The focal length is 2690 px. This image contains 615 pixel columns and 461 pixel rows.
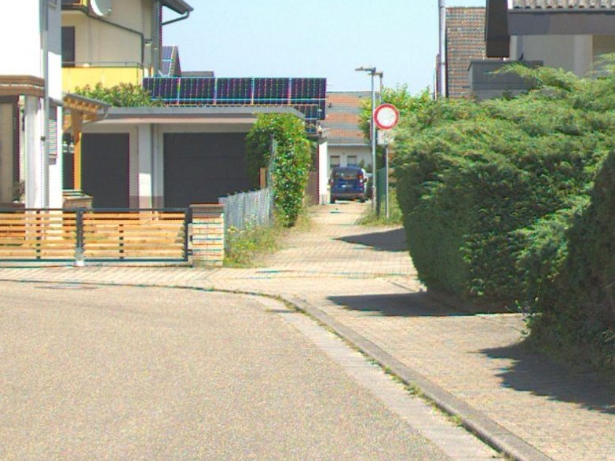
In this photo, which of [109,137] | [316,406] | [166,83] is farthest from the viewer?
[166,83]

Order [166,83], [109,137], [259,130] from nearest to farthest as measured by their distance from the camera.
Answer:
[109,137]
[259,130]
[166,83]

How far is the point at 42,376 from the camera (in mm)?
19373

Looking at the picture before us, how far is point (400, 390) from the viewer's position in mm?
18565

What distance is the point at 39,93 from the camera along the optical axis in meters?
48.0

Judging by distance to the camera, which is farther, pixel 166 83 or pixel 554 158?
pixel 166 83

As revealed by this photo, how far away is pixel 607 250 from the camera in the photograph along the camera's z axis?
19.6 metres

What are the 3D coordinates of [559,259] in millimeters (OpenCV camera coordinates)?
(2003, 229, 21356)

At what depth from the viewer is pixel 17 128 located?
158 ft

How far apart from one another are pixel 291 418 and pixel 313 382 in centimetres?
270

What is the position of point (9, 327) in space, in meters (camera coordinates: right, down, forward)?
(-2.71, 0.88, 24.75)

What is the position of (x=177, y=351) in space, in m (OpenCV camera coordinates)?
(-1.05, 0.97, 21.82)

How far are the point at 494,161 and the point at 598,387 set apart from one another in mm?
8170

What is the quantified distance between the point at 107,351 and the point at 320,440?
7088 mm

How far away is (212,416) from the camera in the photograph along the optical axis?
16.3 m

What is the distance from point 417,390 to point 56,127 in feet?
95.9

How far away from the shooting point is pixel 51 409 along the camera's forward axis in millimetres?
16752

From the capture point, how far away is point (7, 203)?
3968 cm

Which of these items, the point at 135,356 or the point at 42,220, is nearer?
the point at 135,356

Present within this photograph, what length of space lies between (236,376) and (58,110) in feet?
93.6

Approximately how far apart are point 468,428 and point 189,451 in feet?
7.45

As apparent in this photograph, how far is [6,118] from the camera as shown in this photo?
158 ft
